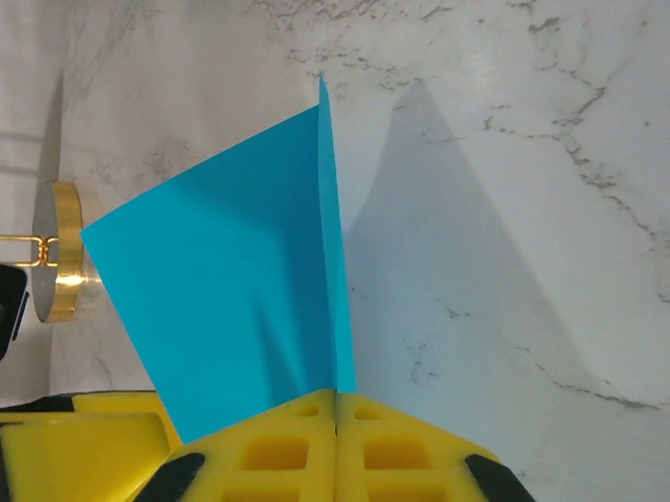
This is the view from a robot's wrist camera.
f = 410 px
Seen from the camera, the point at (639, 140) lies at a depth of 8.4 centimetres.
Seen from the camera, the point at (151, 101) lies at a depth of 28.0 centimetres.
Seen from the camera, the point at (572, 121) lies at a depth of 9.3 centimetres.
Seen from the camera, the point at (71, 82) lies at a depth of 45.5 centimetres.
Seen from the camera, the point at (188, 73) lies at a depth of 23.8 centimetres.
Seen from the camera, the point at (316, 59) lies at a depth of 15.7 centimetres.
